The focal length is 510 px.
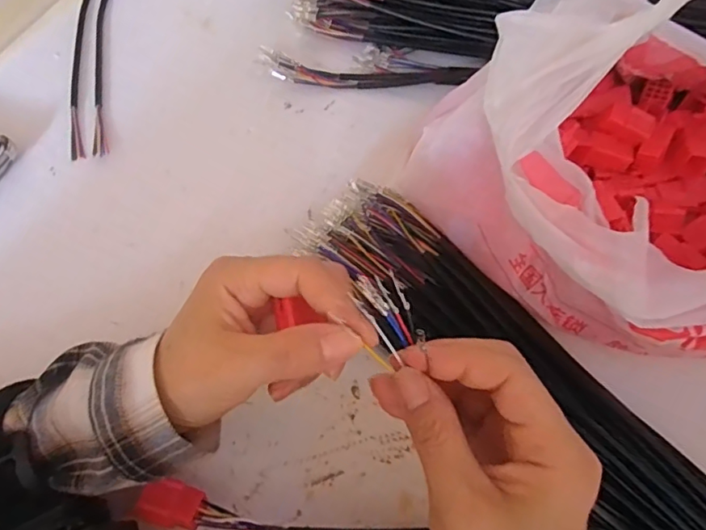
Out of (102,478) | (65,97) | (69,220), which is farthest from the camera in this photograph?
(65,97)

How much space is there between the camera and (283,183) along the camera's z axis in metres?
0.371

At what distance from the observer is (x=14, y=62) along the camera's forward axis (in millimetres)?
390

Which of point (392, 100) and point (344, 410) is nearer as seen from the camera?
point (344, 410)

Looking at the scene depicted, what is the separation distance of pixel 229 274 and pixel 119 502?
0.455ft

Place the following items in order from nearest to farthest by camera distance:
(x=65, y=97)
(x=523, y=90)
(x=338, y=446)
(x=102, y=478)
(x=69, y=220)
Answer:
(x=102, y=478)
(x=523, y=90)
(x=338, y=446)
(x=69, y=220)
(x=65, y=97)

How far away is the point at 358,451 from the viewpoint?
30.0 cm

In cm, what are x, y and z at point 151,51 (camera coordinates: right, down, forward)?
(-16.9, -17.9, 41.0)

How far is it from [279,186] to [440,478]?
0.771 feet

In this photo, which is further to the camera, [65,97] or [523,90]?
[65,97]

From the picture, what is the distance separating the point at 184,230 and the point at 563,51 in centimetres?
24.7

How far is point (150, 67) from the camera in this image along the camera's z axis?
0.404 metres

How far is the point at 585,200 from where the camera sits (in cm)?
27.6

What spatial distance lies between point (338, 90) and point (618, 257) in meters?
0.246

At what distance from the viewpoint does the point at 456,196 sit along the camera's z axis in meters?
0.326

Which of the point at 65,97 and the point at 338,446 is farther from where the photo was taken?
the point at 65,97

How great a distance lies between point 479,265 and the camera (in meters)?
0.329

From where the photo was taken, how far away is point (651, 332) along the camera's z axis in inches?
10.63

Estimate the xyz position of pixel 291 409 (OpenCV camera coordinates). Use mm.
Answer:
(-37, 85, 305)

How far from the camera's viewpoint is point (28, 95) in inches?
14.71

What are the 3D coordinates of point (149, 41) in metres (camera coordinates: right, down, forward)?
(-0.172, -0.188, 0.413)

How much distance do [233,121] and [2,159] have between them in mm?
167

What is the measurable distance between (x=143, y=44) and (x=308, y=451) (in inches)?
13.69
